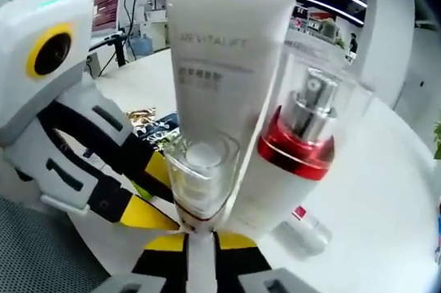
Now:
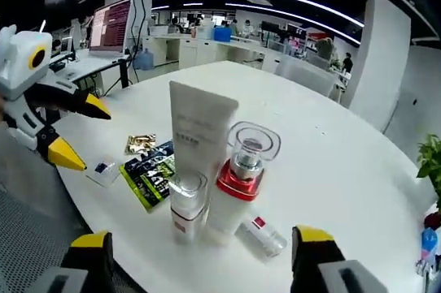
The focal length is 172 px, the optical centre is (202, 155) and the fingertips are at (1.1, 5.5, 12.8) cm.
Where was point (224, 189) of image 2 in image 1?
[273, 157]
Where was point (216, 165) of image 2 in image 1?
[253, 116]
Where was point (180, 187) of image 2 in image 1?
[187, 161]
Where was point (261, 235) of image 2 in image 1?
[302, 227]
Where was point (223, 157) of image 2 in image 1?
[269, 99]
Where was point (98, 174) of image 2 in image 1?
[86, 159]
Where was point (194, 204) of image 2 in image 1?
[214, 191]
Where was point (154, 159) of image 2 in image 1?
[153, 135]
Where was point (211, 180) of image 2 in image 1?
[246, 145]
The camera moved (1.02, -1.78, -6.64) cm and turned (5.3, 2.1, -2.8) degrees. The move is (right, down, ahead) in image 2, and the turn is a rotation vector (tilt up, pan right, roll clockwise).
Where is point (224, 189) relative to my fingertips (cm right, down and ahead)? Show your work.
Match in image 1: (273, 157)
Lens distortion: small
Corrected for the turn = (273, 157) rotated by (-5.3, -2.1, 2.8) degrees = (266, 176)
Shift in x = 266 − 224 = 42 px
Pixels from centre = 266 − 202 = 64 px
Depth = (focal length × move right − pixels from centre × move ahead) / shift = (172 × 1.02 − 64 × (-6.64)) / 42 = (175.44 − (-424.96)) / 42 = 600.4 / 42 = 14.3 cm
Right of the camera = (x − centre x) × depth / focal length = (224 − 202) × 14.3 / 172 = 1.8 cm
Down from the camera = (y − centre y) × depth / focal length = (189 − 155) × 14.3 / 172 = 2.8 cm
Offset = (right, down, depth) − fingertips = (1.8, 2.8, 14.3) − (1.1, 5.5, 12.8) = (0.7, -2.7, 1.5) cm
Between the fingers? no
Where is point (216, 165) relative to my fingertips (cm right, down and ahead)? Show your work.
Match in image 1: (253, 116)
Lens distortion: small
Corrected for the turn = (253, 116) rotated by (-5.3, -2.1, 2.8) degrees = (247, 135)
Shift in x = 247 − 216 = 31 px
Pixels from centre = 247 − 202 = 45 px
Depth = (focal length × move right − pixels from centre × move ahead) / shift = (172 × 1.02 − 45 × (-6.64)) / 31 = (175.44 − (-298.8)) / 31 = 474.24 / 31 = 15.3 cm
Right of the camera = (x − centre x) × depth / focal length = (216 − 202) × 15.3 / 172 = 1.2 cm
Down from the camera = (y − centre y) × depth / focal length = (165 − 155) × 15.3 / 172 = 0.9 cm
Offset = (right, down, depth) − fingertips = (1.2, 0.9, 15.3) − (1.1, 5.5, 12.8) = (0.1, -4.6, 2.5) cm
Between the fingers? no
